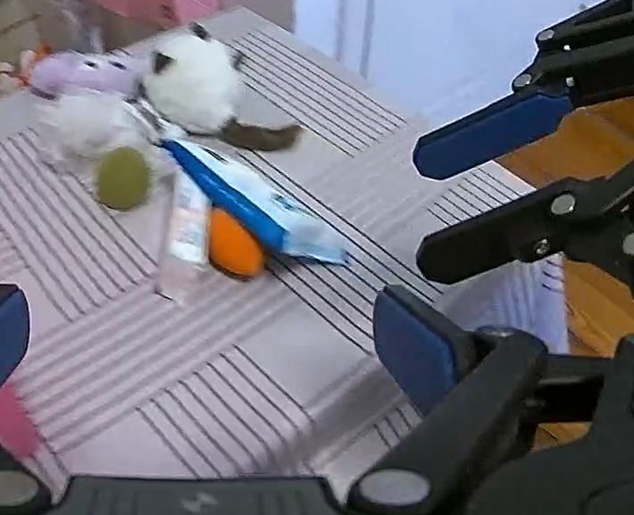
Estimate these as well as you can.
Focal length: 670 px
How far is point 246,387 from me, looking through this camera?
0.382 metres
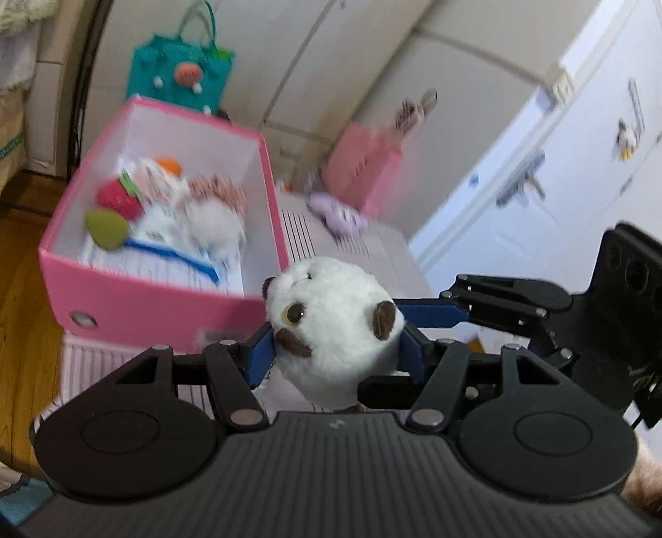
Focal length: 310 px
How far is point 514,266 from me, looking through this camera?
1.168 metres
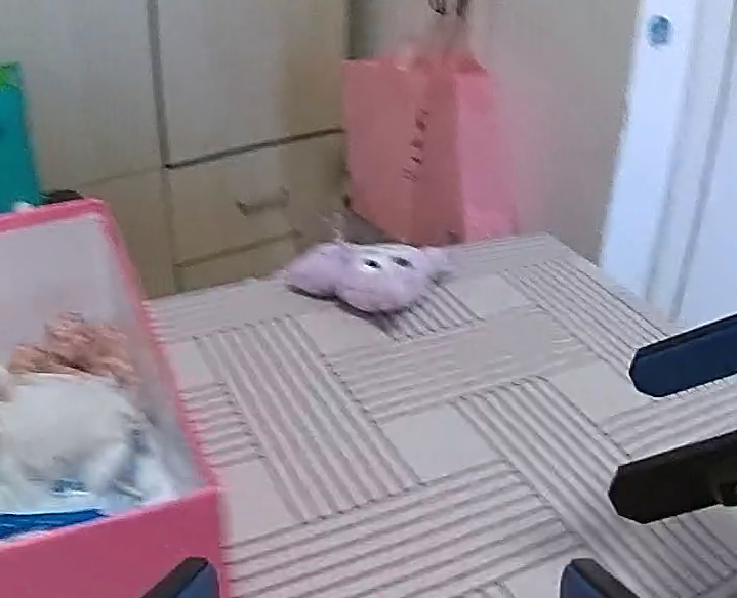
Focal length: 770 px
How far is point 478,550 from me, looking through this camera?
0.371 metres
